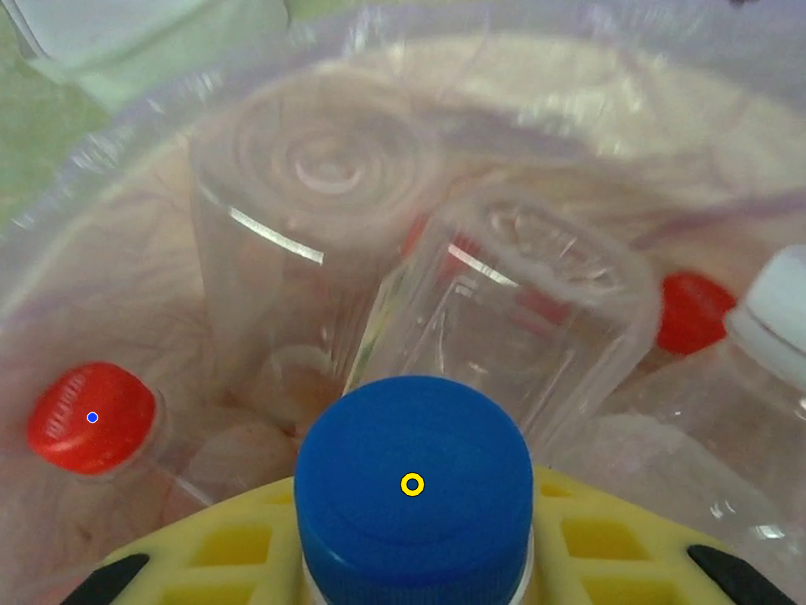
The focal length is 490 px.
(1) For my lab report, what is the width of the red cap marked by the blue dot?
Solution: 3.0 cm
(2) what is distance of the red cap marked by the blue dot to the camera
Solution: 13.4 cm
